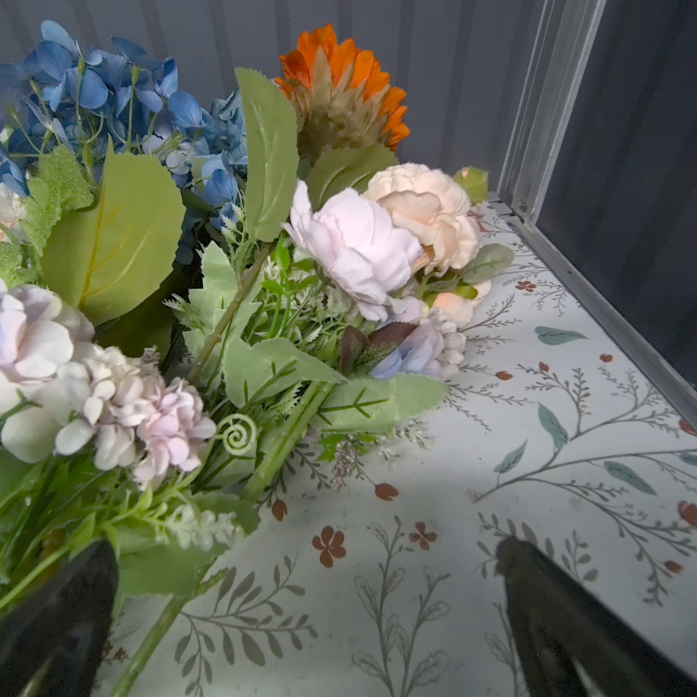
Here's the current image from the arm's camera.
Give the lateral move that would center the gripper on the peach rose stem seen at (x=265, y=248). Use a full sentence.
Laterally, the peach rose stem seen at (x=265, y=248) lies away from the gripper tips by 0.9 in to the left.
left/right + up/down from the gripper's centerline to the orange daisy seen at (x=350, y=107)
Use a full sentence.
Aligning the claw with the orange daisy seen at (x=350, y=107) in the gripper's frame takes 1.0 in to the right and 3.9 in up.
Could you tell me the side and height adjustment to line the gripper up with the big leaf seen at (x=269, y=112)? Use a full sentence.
In the wrist camera view, aligning the jaws with the big leaf seen at (x=269, y=112) takes a move of 0.8 in to the left and 3.7 in up.
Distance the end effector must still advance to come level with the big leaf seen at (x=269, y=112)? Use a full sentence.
The gripper's remaining advance to be level with the big leaf seen at (x=269, y=112) is 6.5 in.
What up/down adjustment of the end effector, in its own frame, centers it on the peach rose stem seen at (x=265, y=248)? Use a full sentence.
In the wrist camera image, the vertical offset of the peach rose stem seen at (x=265, y=248) from the gripper's pointing line is 1.4 in up.
